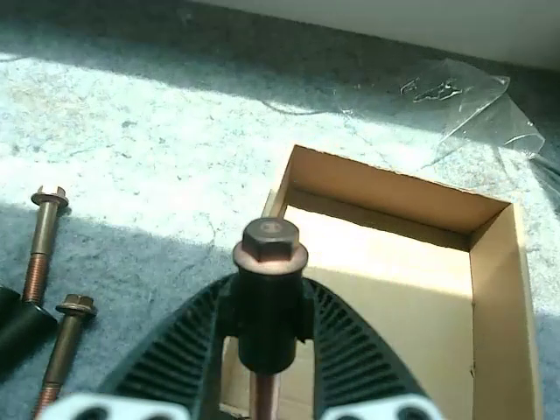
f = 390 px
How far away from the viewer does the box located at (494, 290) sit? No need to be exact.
0.25 m
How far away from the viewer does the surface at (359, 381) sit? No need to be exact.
0.08 m
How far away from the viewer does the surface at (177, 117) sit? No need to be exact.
0.31 m
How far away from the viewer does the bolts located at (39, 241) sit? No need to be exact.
0.24 m
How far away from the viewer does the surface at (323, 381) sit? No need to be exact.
0.08 m
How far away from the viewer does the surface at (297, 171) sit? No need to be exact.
0.27 m
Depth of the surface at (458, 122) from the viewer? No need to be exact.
0.33 m
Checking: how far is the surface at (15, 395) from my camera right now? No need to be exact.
0.20 m
